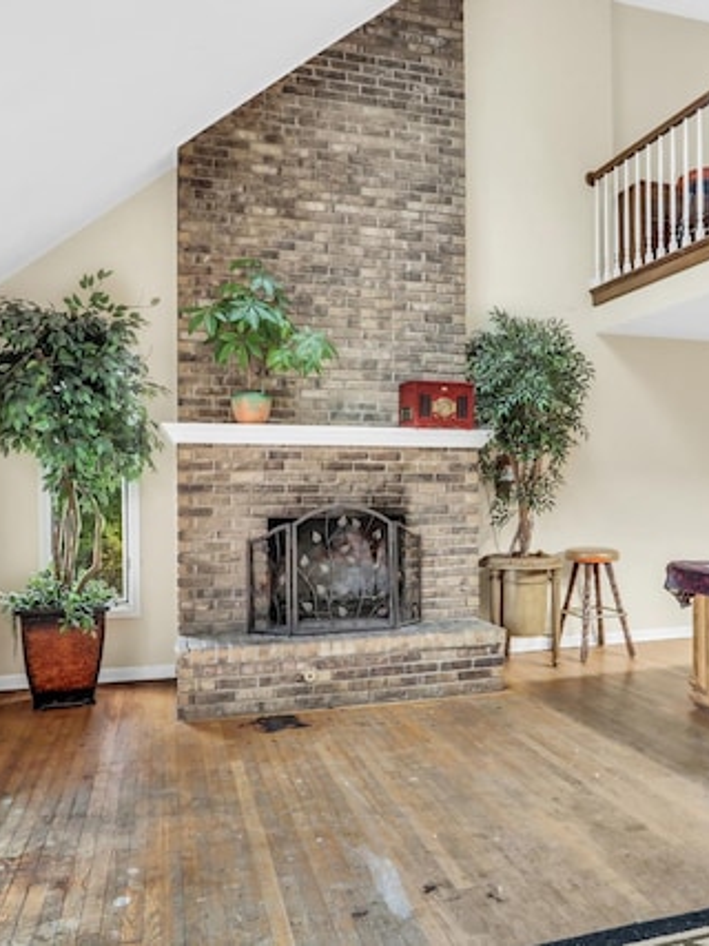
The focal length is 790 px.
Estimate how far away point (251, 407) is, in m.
4.68
